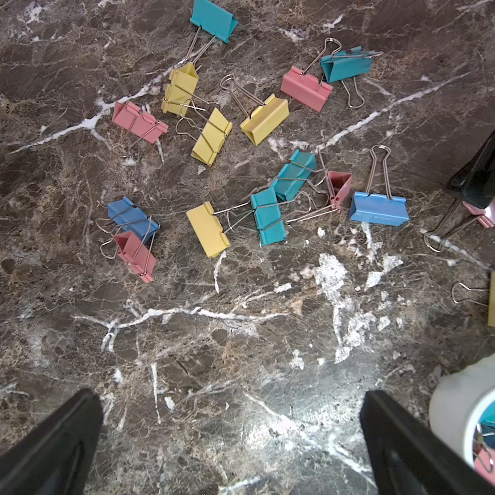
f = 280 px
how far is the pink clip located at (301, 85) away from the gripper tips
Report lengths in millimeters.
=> That's about 302 mm.
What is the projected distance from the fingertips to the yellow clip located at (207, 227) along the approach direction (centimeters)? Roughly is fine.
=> Around 20 cm forward.
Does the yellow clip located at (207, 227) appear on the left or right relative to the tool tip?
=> Left!
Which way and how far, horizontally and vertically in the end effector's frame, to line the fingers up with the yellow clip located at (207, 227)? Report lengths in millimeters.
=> It's 23 mm left and 24 mm down.
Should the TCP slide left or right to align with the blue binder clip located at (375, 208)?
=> I'm going with right.
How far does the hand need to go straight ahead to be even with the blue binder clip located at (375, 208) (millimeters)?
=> 199 mm ahead.
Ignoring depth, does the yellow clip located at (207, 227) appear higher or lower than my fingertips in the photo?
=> The yellow clip located at (207, 227) is higher in the photo.
